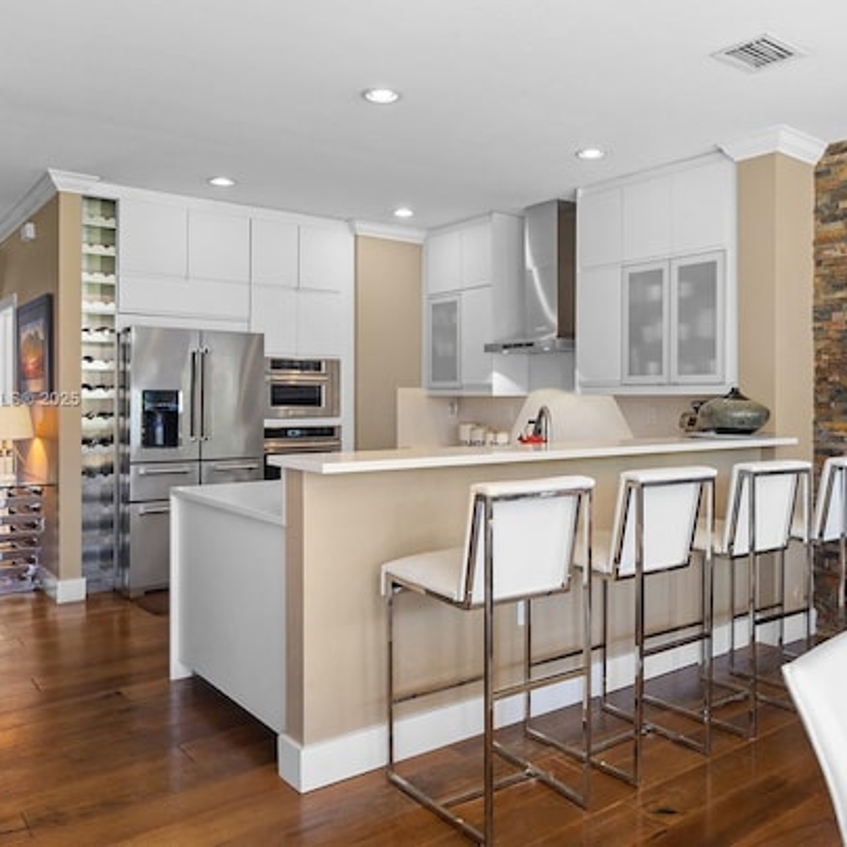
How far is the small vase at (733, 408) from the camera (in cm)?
403.1
